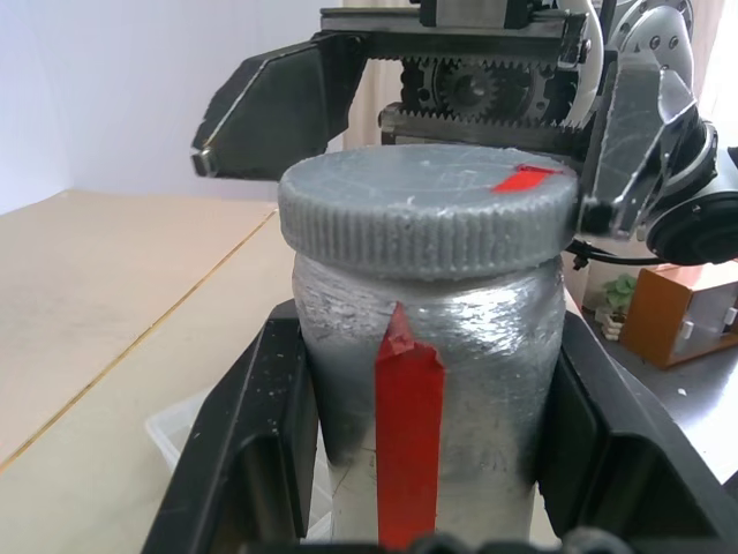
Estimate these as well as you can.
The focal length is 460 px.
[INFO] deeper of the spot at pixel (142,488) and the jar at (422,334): the spot at pixel (142,488)
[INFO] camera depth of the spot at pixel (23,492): 0.24 m
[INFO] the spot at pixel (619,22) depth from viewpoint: 0.19 m
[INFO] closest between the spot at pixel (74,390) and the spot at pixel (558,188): the spot at pixel (558,188)
